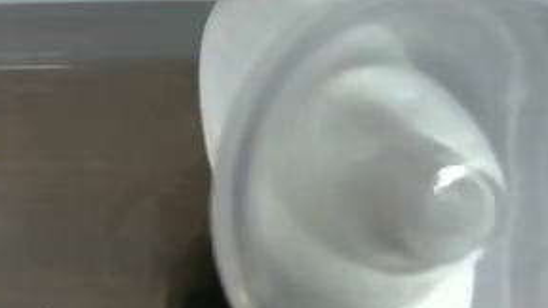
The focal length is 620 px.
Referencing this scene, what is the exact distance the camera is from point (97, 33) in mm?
180

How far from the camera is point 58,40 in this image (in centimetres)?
18.0

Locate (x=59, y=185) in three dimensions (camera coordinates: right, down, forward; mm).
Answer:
(-65, 9, 181)

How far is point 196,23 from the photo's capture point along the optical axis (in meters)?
0.179

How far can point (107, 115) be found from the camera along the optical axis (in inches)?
7.13

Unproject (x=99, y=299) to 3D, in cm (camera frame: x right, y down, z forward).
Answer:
(-5.3, 4.5, 18.2)

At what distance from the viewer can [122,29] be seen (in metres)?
0.180

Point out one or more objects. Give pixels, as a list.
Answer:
- clear cup [448,204]

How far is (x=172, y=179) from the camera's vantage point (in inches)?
7.17

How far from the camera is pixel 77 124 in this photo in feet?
0.594

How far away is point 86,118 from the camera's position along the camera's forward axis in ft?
0.594
